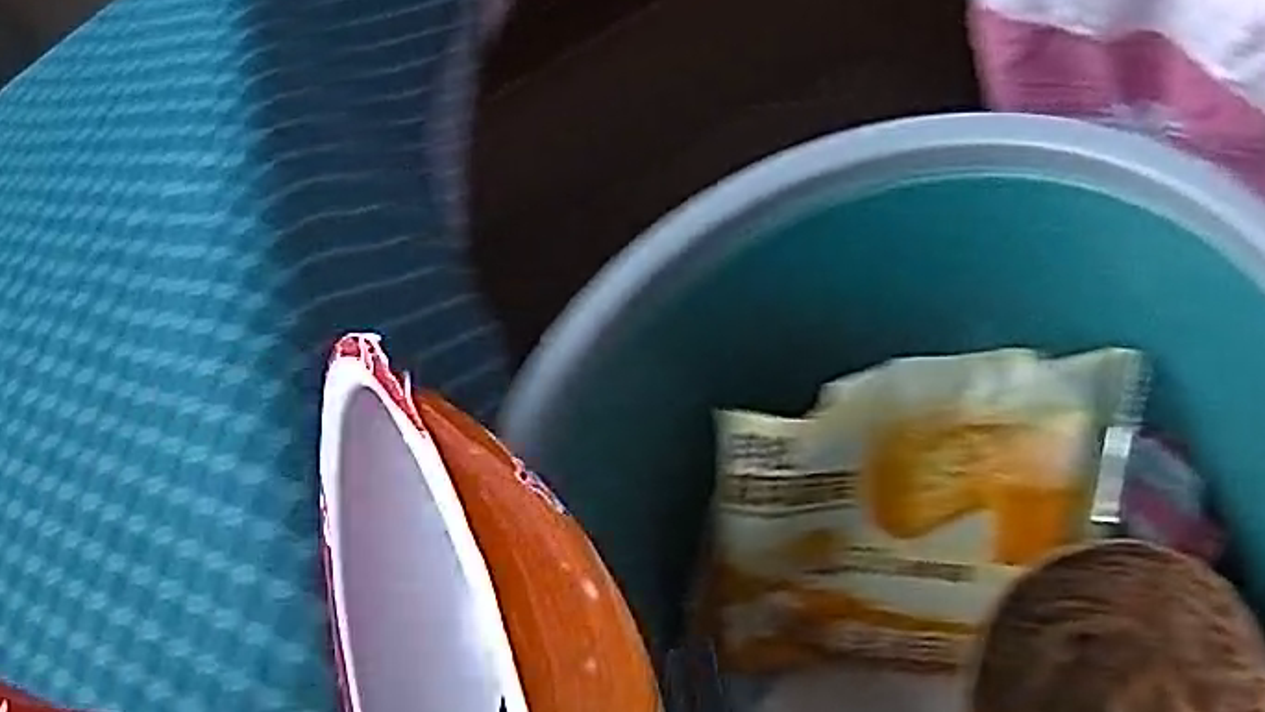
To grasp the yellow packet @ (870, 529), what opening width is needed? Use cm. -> around 11.3 centimeters
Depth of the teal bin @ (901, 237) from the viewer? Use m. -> around 0.314 meters
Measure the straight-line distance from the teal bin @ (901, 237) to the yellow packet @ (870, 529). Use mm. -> around 87 millimeters
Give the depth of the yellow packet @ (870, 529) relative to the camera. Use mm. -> around 331 millimeters
